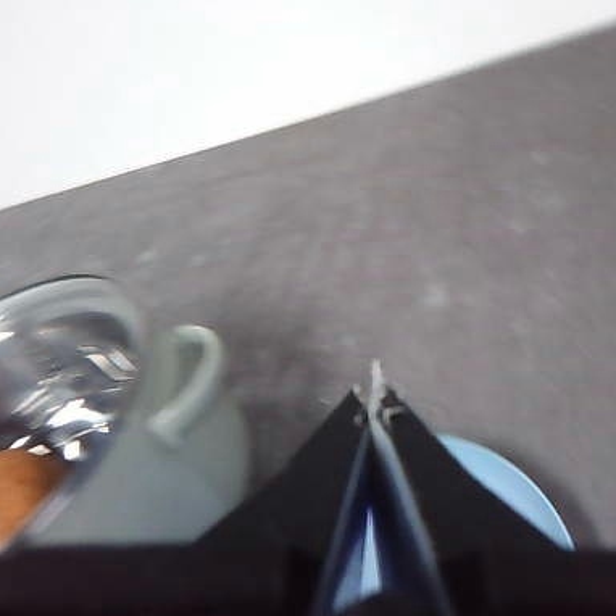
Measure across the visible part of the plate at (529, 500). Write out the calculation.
Physical size ≈ 8.3 cm
Edge pixels: (450, 435), (568, 531)
Apparent size = √((568 - 450)² + (531 - 435)²) = 152 px
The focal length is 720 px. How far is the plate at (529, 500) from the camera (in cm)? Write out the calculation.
Distance = focal length · physical size / apparent size = 720 · 8.3 / 152 = 39.3 cm
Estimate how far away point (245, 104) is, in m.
0.87
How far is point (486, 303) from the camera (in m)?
0.51
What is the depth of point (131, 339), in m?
0.43
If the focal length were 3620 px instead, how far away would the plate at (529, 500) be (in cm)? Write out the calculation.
Distance = focal length · physical size / apparent size = 3620 · 8.3 / 152 = 197.7 cm
